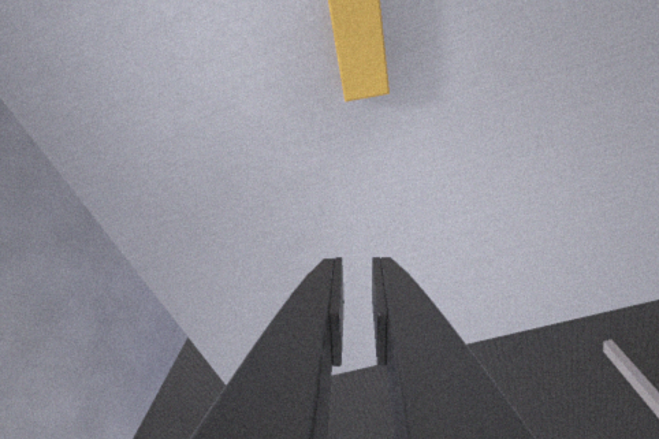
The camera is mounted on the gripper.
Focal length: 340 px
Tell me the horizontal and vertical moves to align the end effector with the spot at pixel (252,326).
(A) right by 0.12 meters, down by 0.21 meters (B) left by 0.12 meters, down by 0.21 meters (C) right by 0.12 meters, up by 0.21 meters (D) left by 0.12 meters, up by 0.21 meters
(B) left by 0.12 meters, down by 0.21 meters
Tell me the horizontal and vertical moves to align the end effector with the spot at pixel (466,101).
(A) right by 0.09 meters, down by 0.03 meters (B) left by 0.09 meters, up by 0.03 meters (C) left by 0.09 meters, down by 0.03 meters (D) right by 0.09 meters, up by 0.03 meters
(D) right by 0.09 meters, up by 0.03 meters
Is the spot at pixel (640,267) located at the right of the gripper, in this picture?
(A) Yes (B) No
(A) Yes
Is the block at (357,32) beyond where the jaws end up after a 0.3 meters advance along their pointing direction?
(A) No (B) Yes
(A) No
